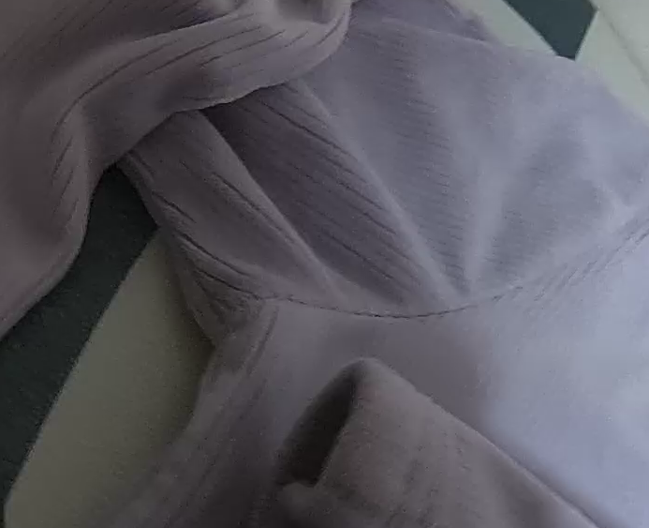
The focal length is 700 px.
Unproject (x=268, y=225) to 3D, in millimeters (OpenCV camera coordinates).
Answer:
(-14, -10, 176)

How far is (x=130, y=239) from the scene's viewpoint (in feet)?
0.590

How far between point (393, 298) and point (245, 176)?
5.2 cm

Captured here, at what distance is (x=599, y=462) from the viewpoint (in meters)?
0.213

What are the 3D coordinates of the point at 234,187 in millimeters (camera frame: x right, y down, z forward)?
(-23, -20, 176)

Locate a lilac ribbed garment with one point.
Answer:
(509, 205)

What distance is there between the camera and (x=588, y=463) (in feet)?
0.688

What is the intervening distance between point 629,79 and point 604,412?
232mm

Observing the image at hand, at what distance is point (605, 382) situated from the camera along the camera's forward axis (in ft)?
0.742

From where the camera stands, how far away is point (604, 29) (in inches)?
14.83

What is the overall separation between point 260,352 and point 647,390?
15.6 centimetres

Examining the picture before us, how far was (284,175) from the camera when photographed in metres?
0.184

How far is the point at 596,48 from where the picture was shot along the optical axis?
36.4cm

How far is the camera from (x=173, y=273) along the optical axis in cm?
18.2
